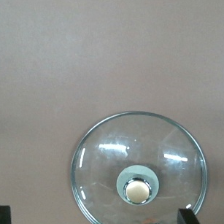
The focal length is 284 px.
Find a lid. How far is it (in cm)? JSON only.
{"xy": [138, 176], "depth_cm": 45.6}
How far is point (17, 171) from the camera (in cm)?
52.8
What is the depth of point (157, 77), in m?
0.478
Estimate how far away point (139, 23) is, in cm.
46.9
